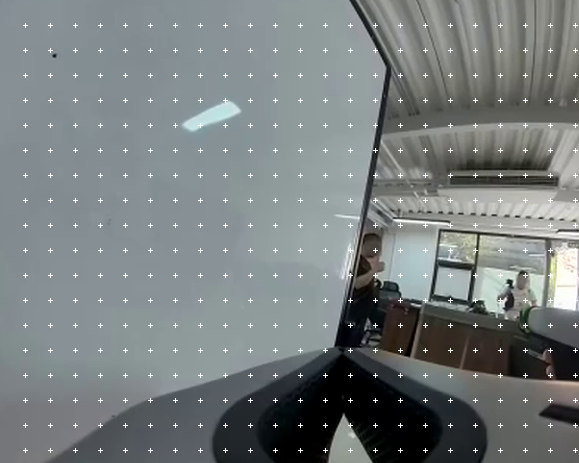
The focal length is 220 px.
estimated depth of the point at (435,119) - 1.74 metres
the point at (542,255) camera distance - 2.61 metres
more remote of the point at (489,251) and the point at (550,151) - the point at (489,251)
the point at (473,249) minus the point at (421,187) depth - 0.46 metres
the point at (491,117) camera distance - 1.36 metres
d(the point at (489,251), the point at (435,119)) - 3.42 metres
